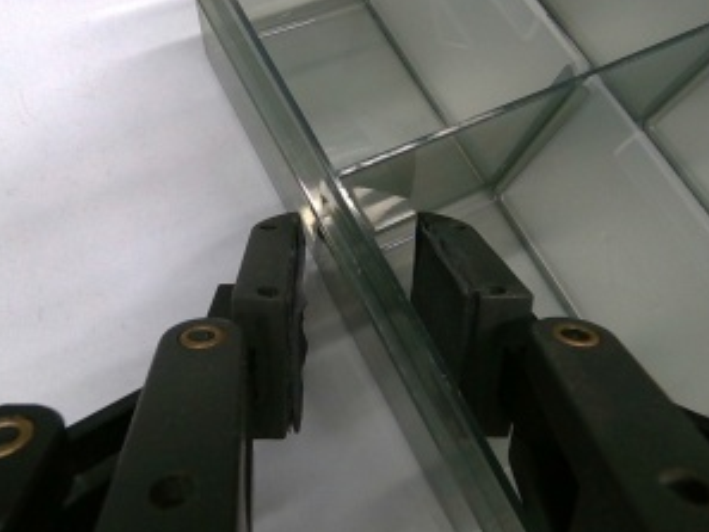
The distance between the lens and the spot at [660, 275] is 9.8 centimeters.
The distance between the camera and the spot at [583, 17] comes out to 14.1 centimeters.
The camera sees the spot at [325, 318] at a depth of 11.1 centimeters.
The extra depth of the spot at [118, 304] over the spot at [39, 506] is 5.7 centimeters.
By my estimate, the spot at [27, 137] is 11.4 centimeters from the camera.
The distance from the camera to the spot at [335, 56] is 13.4 centimeters.
